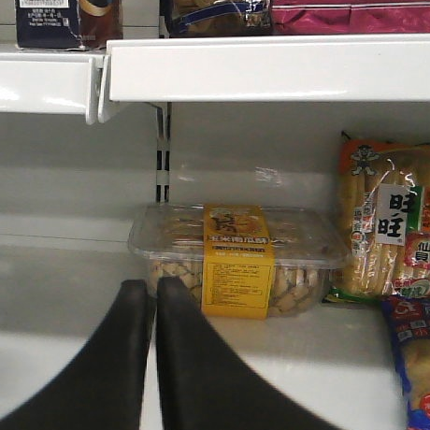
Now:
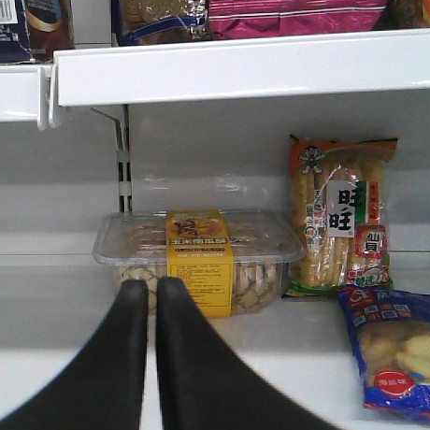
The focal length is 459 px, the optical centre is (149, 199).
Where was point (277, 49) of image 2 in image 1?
[354, 48]
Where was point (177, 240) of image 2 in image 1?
[214, 237]
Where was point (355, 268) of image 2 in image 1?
[402, 278]
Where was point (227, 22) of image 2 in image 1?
[292, 13]
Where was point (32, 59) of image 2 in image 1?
[82, 46]
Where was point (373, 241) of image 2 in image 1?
[424, 251]
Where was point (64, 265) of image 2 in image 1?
[96, 251]
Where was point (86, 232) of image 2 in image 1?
[122, 219]
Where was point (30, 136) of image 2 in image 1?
[70, 120]
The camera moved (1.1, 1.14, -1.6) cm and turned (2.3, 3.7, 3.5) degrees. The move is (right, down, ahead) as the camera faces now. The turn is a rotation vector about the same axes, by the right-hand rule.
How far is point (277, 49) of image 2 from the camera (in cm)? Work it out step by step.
In image 1: (354, 48)
Lens distortion: small
Without the rotation = (354, 48) rotated by (-2.3, -3.7, -3.5) degrees = (309, 61)
Parallax in x = 309 − 277 = 32 px
Pixels from centre = 309 − 149 = 160 px
Depth = (focal length × move right − pixels from centre × move ahead) / parallax = (459 × 1.1 − 160 × (-1.6)) / 32 = (504.9 − (-256)) / 32 = 760.9 / 32 = 23.8 cm
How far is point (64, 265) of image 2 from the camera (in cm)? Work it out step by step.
In image 1: (96, 251)
Lens distortion: small
Without the rotation = (96, 251) rotated by (-2.3, -3.7, -3.5) degrees = (69, 274)
Parallax in y = 274 − 265 = 9 px, too small to triangulate
Depth ≈ 69.8 cm
